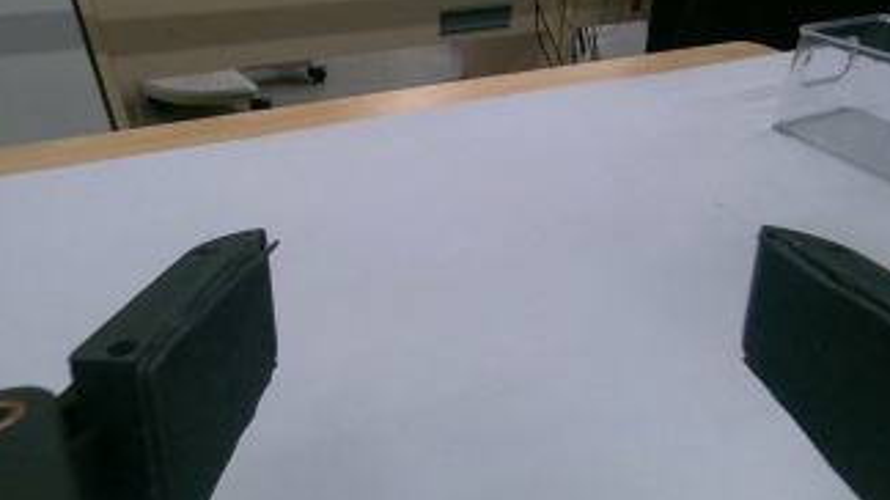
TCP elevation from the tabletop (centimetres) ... 10.8
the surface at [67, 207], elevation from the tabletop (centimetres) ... 0.0
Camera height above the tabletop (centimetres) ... 17.4
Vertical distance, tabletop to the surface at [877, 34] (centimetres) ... 6.5
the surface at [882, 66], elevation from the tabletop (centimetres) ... 6.5
